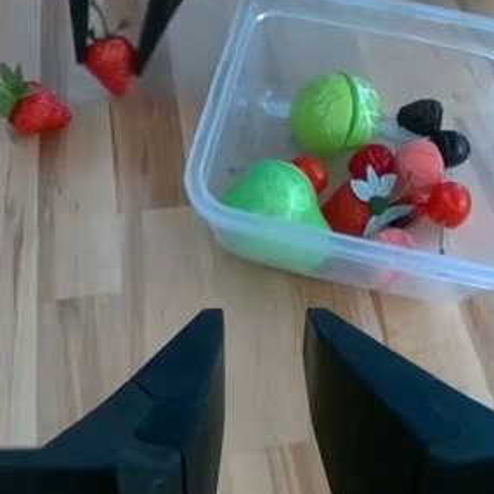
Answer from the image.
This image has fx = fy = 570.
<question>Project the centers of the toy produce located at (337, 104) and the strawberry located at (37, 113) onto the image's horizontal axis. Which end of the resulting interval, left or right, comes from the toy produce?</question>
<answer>right</answer>
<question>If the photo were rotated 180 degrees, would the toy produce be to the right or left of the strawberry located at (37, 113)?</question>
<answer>left</answer>
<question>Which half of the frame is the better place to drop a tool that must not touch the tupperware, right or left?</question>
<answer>left</answer>
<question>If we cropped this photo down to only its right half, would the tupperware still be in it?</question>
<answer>yes</answer>
